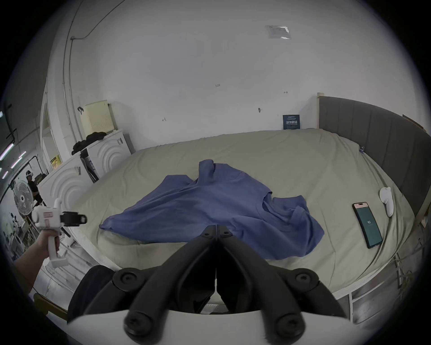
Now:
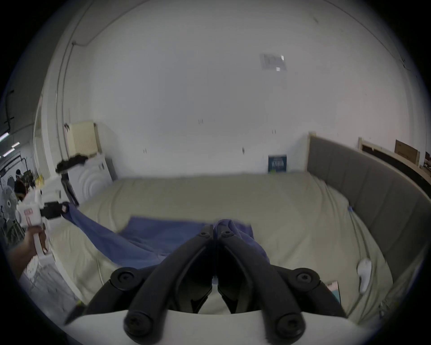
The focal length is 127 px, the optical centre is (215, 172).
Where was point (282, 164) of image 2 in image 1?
[296, 122]
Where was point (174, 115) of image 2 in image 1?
[191, 82]
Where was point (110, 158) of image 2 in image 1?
[127, 133]
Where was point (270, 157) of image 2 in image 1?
[284, 116]
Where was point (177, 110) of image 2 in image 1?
[194, 78]
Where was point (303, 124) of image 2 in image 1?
[311, 87]
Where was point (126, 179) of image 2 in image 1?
[146, 149]
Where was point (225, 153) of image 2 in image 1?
[243, 113]
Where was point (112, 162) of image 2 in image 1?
[130, 137]
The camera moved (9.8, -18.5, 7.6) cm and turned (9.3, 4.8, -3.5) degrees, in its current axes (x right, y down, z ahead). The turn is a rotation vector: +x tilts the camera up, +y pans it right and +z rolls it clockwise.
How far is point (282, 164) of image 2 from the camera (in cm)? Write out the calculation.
Same point in image 1: (296, 122)
Lens distortion: too large to triangulate
Depth ≈ 105.1 cm
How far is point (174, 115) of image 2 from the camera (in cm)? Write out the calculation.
Same point in image 1: (191, 82)
Lens distortion: too large to triangulate
Depth ≈ 102.2 cm
